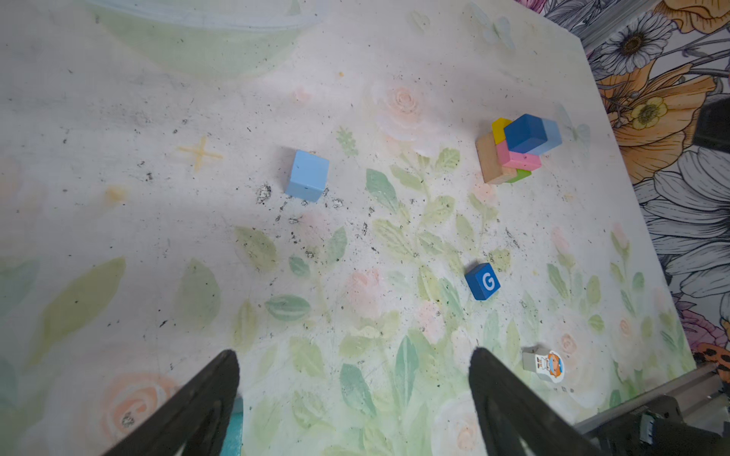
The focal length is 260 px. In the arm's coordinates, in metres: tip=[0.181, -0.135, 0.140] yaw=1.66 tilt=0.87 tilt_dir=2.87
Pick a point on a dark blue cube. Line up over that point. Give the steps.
Dark blue cube: at (483, 281)
Where the gripper would land: (290, 338)
Offset right in the picture ~ 0.205 m
Offset up in the picture ~ 0.049 m
Picture right, in the arm's axes = (cos(yaw), sin(yaw)) = (cos(1.66), sin(1.66)) = (-0.089, 0.996)
Picture up, in the arm's axes = (-sin(yaw), cos(yaw)) = (-0.996, -0.089)
Move = offset right * picture right + offset up * picture up = 0.205 * (-0.089, 0.996) + 0.049 * (-0.996, -0.089) = (-0.067, 0.200) m
New position = tip + move = (0.181, -0.135) + (-0.067, 0.200) = (0.114, 0.065) m
Distance to move = sqrt((-0.067)**2 + 0.200**2) = 0.211 m
Lined up already (within 0.02 m)? 0.211 >= 0.02, so no
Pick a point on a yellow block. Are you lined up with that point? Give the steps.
Yellow block: at (498, 125)
Where the gripper would land: (290, 338)
Offset right in the picture ~ 0.241 m
Offset up in the picture ~ 0.233 m
Picture right, in the arm's axes = (cos(yaw), sin(yaw)) = (cos(1.66), sin(1.66)) = (-0.089, 0.996)
Picture up, in the arm's axes = (-sin(yaw), cos(yaw)) = (-0.996, -0.089)
Move = offset right * picture right + offset up * picture up = 0.241 * (-0.089, 0.996) + 0.233 * (-0.996, -0.089) = (-0.254, 0.219) m
New position = tip + move = (0.181, -0.135) + (-0.254, 0.219) = (-0.073, 0.084) m
Distance to move = sqrt((-0.254)**2 + 0.219**2) = 0.335 m
Lined up (within 0.02 m)? 0.335 >= 0.02, so no
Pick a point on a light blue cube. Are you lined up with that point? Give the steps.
Light blue cube: at (308, 181)
Where the gripper would land: (290, 338)
Offset right in the picture ~ -0.001 m
Offset up in the picture ~ 0.117 m
Picture right, in the arm's axes = (cos(yaw), sin(yaw)) = (cos(1.66), sin(1.66)) = (-0.089, 0.996)
Picture up, in the arm's axes = (-sin(yaw), cos(yaw)) = (-0.996, -0.089)
Move = offset right * picture right + offset up * picture up = -0.001 * (-0.089, 0.996) + 0.117 * (-0.996, -0.089) = (-0.116, -0.011) m
New position = tip + move = (0.181, -0.135) + (-0.116, -0.011) = (0.065, -0.146) m
Distance to move = sqrt((-0.116)**2 + (-0.011)**2) = 0.117 m
Lined up (within 0.02 m)? 0.117 >= 0.02, so no
